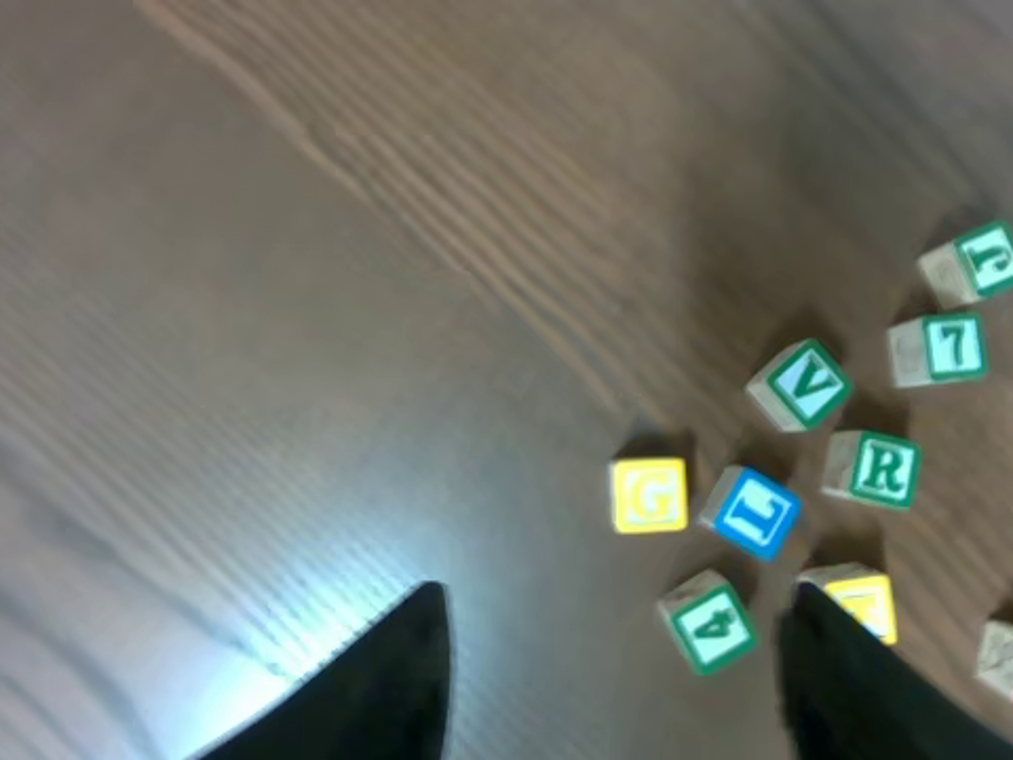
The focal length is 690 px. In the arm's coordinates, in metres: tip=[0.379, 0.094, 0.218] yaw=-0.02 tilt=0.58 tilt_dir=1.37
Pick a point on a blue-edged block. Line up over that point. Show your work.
Blue-edged block: at (754, 507)
Where the gripper would land: (548, 509)
Offset right in the image: about 0.087 m
Offset up in the image: about 0.004 m
Image right, in the arm's axes = (cos(yaw), sin(yaw)) = (cos(-0.02), sin(-0.02)) = (1.000, -0.020)
Image up, in the arm's axes = (-sin(yaw), cos(yaw)) = (0.020, 1.000)
Move = offset right * image right + offset up * image up = 0.087 * (1.000, -0.020) + 0.004 * (0.020, 1.000) = (0.087, 0.002) m
Goal = tip + move = (0.379, 0.094) + (0.087, 0.002) = (0.466, 0.096) m
Distance to move = sqrt(0.087^2 + 0.002^2) = 0.087 m
Lined up to begin with (within 0.02 m)? 0.087 >= 0.02, so no
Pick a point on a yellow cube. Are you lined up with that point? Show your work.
Yellow cube: at (651, 495)
Where the gripper would land: (548, 509)
Offset right in the image: about 0.042 m
Offset up in the image: about 0.009 m
Image right, in the arm's axes = (cos(yaw), sin(yaw)) = (cos(-0.02), sin(-0.02)) = (1.000, -0.020)
Image up, in the arm's axes = (-sin(yaw), cos(yaw)) = (0.020, 1.000)
Move = offset right * image right + offset up * image up = 0.042 * (1.000, -0.020) + 0.009 * (0.020, 1.000) = (0.042, 0.008) m
Goal = tip + move = (0.379, 0.094) + (0.042, 0.008) = (0.421, 0.102) m
Distance to move = sqrt(0.042^2 + 0.008^2) = 0.043 m
Lined up (within 0.02 m)? 0.043 >= 0.02, so no
